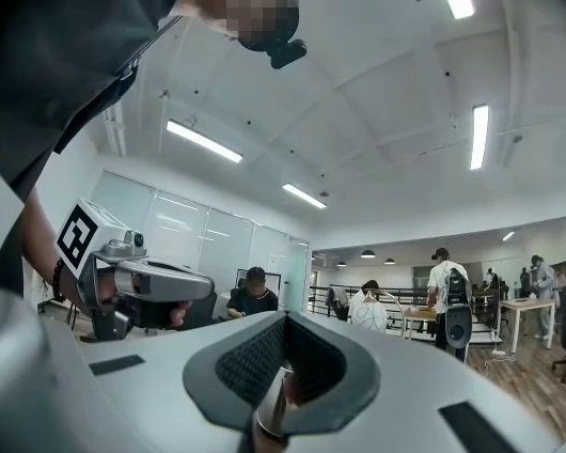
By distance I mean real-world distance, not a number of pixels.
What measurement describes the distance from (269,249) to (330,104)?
11.026 feet

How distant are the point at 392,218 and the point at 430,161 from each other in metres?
1.58

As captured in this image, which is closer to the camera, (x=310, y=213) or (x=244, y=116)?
(x=244, y=116)

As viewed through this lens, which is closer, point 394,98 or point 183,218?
point 394,98

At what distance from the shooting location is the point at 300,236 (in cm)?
485.4

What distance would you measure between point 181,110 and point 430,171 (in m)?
5.31

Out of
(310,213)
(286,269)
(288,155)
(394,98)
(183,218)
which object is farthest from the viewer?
(310,213)

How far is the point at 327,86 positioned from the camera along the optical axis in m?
1.94

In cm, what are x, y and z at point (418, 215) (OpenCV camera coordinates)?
(307.2, -29.1, 301.4)

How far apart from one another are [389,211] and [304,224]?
8.115 ft

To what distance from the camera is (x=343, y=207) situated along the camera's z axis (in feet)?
15.30

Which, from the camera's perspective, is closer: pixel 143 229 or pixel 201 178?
pixel 143 229

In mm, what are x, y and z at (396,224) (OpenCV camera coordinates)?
(2707, -63, 3352)

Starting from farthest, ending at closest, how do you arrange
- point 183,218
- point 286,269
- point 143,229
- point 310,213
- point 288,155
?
point 310,213, point 286,269, point 288,155, point 183,218, point 143,229

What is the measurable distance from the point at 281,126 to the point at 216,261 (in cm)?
293.0

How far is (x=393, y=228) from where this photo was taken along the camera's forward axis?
3392 mm

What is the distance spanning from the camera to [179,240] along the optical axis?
280.4 centimetres

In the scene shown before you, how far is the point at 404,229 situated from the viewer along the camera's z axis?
3.18 metres

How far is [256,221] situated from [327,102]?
9.608 feet

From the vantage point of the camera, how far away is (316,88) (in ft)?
6.57

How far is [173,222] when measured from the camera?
2.80 metres

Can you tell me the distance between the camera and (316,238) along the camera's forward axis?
16.884 ft

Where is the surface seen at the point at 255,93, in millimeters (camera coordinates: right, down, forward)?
(-450, -2133, 2181)
